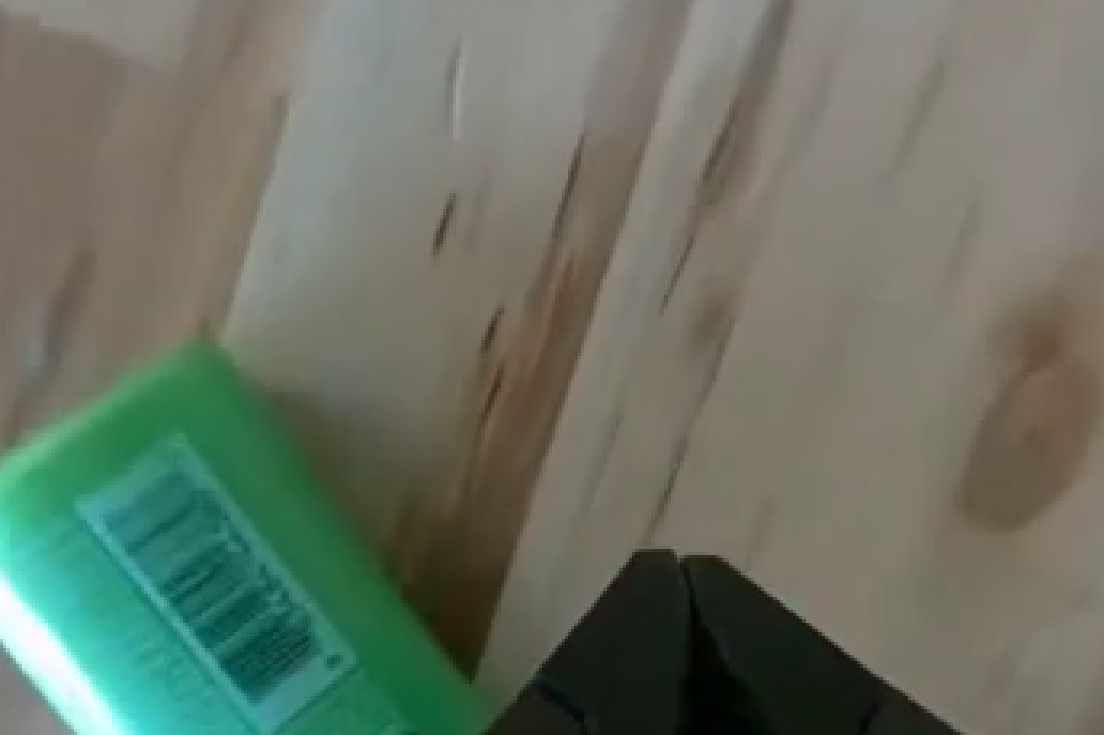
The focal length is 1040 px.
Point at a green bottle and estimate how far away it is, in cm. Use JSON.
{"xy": [149, 556], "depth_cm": 11.0}
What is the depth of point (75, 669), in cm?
10.9
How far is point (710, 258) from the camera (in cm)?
14.0
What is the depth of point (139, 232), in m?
0.129
